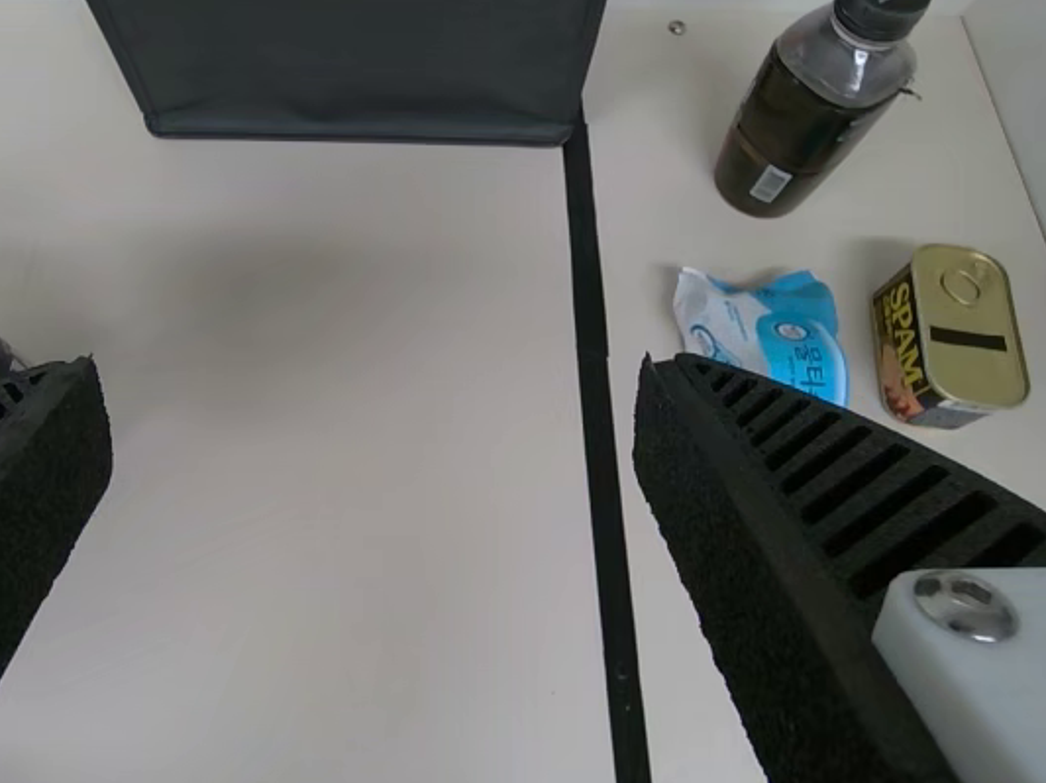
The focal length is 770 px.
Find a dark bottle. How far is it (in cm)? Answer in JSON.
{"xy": [838, 69], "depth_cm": 40.2}
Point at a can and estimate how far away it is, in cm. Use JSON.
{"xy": [946, 328], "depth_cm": 43.1}
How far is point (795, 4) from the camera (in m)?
0.589
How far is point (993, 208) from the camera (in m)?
0.522
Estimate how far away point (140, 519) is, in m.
0.425
